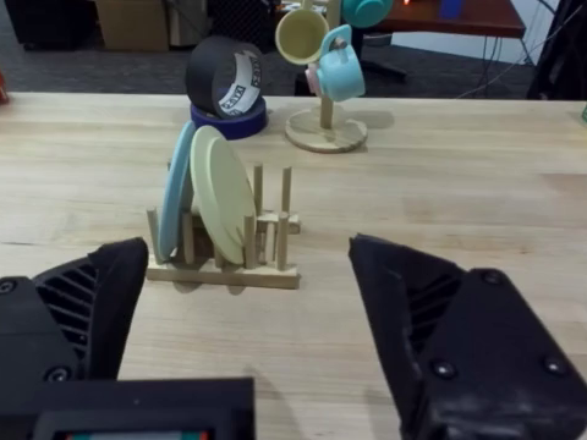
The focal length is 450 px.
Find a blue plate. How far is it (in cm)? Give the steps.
Position in the image: (176, 203)
Edge pixels: (166, 258), (192, 123)
Span in pixels = √((192 − 166)² + (258 − 123)²) = 137 px
Real span ≈ 10.6 cm
Distance from the camera = focal length × real span / span in pixels = 450 × 10.6 / 137 = 34.8 cm
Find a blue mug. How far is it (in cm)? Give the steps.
Position in the image: (340, 73)
Edge pixels: (328, 33), (346, 99)
Span in pixels = √((346 − 328)² + (99 − 33)²) = 68 px
Real span ≈ 6.8 cm
Distance from the camera = focal length × real span / span in pixels = 450 × 6.8 / 68 = 45.0 cm
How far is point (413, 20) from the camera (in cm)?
130.2
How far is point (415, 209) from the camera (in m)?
0.443
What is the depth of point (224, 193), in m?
0.337
